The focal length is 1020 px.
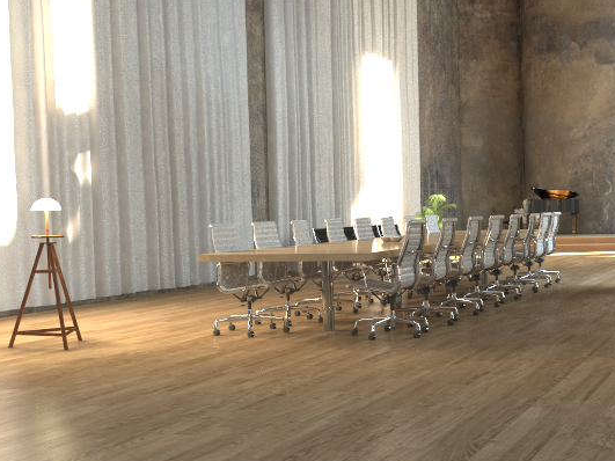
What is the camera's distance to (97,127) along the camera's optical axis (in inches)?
522

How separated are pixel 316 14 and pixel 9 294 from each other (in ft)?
31.7

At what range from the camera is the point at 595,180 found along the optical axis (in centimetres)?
2662

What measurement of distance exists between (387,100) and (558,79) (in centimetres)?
676

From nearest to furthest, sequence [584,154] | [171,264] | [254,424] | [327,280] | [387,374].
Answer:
[254,424], [387,374], [327,280], [171,264], [584,154]

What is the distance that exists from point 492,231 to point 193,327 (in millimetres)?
3515

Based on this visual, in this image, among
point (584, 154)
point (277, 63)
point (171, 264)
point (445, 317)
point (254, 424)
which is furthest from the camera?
point (584, 154)

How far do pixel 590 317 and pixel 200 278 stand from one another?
7215mm

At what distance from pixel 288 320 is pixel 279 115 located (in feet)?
26.2

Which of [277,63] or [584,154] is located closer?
[277,63]

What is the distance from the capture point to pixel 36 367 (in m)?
7.76

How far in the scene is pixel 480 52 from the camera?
28.5 meters

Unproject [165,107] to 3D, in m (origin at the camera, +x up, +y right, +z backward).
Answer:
(1.73, -1.99, -14.69)

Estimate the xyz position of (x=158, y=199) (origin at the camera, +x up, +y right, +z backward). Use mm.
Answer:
(419, -2073, -14511)

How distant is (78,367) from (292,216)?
1083 cm

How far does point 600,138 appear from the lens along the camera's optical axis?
2653 cm

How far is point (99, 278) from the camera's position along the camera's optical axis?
523 inches

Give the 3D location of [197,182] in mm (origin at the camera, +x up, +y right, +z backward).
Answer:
(710, -1631, -15500)

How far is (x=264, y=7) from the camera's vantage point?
58.6 ft

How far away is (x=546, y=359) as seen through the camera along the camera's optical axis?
7.22 m

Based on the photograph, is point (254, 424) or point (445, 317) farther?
point (445, 317)

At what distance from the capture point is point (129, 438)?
515 cm

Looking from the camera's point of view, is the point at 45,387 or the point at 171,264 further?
the point at 171,264
